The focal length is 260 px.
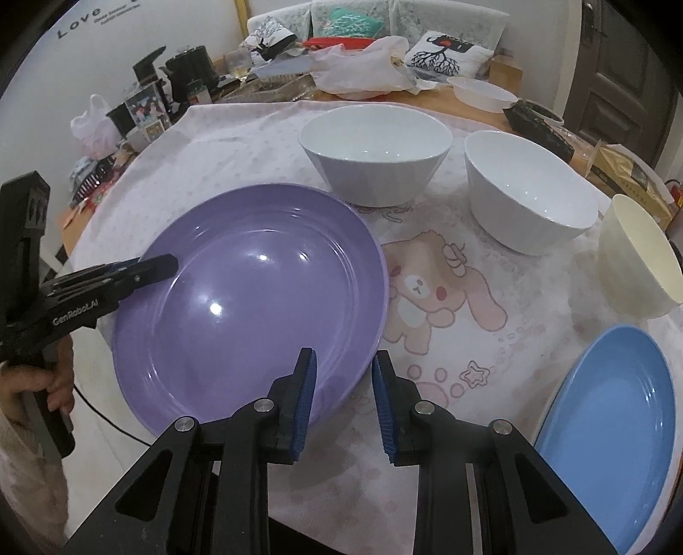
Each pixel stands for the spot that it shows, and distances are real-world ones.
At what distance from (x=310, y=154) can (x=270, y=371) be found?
0.143 metres

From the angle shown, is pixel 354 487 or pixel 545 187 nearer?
pixel 354 487

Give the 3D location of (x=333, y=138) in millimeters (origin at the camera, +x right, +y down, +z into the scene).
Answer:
(-7, -134, 205)

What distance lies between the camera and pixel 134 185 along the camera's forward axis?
294 mm

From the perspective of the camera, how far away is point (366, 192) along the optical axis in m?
0.174

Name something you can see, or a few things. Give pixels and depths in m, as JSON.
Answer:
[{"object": "white bowls", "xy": [375, 149], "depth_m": 0.221}]

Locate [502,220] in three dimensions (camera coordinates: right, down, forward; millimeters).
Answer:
(106, -46, 144)

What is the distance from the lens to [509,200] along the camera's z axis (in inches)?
4.92

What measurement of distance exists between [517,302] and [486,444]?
0.124 meters

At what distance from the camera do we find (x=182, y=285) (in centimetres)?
18.2

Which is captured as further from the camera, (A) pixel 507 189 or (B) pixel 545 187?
(A) pixel 507 189

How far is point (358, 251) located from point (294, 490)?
14.7cm

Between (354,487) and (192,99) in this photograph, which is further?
(192,99)

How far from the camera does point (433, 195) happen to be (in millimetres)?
207

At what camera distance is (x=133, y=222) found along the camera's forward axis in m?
0.247

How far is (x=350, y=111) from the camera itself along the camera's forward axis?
200 millimetres

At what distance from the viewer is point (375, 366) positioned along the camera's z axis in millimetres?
110

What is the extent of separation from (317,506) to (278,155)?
323 millimetres
